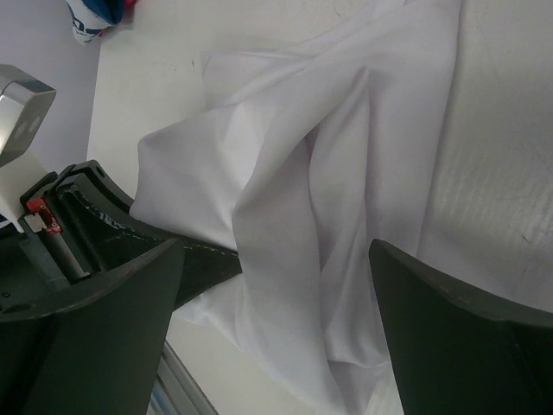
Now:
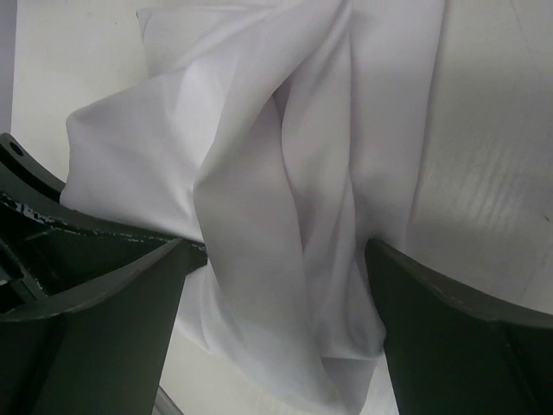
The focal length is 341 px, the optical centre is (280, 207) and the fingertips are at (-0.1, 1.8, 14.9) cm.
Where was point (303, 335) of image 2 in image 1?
[314, 339]
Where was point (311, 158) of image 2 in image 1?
[332, 192]
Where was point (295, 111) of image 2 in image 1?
[322, 151]
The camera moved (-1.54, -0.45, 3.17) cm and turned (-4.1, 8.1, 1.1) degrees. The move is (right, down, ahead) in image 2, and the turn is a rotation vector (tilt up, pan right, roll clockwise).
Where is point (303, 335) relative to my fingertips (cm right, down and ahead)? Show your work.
Same point in image 1: (314, 339)
Lens distortion: small
Corrected for the turn = (314, 339) rotated by (4.1, -8.1, -1.1) degrees = (268, 311)
Disparity in x = 268 - 303 = -35 px
Pixels from centre = 268 - 280 = -12 px
Depth = (focal length * move right - pixels from centre * move ahead) / disparity = (341 * (-1.54) - (-12) * 3.17) / (-35) = (-525.14 - (-38.04)) / (-35) = -487.1 / (-35) = 13.9 cm
Right of the camera = (x - centre x) * depth / focal length = (303 - 280) * 13.9 / 341 = 0.9 cm
Down from the camera = (y - centre y) * depth / focal length = (335 - 207) * 13.9 / 341 = 5.2 cm
From the fingertips = (right, down, depth) - fingertips = (0.9, 5.2, 13.9) - (-0.1, 1.8, 14.9) = (1.0, 3.4, -1.0) cm
Between the fingers? maybe
